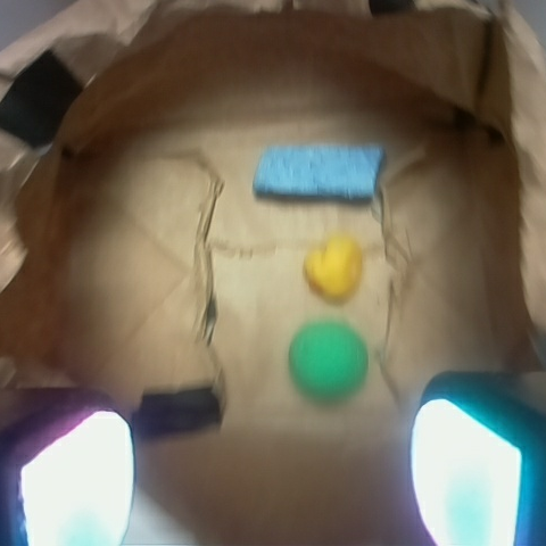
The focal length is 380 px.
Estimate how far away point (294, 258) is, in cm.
21.9
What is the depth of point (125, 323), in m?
0.222
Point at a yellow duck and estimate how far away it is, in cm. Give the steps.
Pixel: (332, 266)
Endpoints: (312, 286), (361, 251)
Size in the image = sqrt((361 - 312)^2 + (286 - 251)^2) = 60 px
True size ≈ 3.3 cm
Distance = focal length * true size / size in the image = 380 * 3.3 / 60 = 20.9 cm
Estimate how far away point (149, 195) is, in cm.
22.8
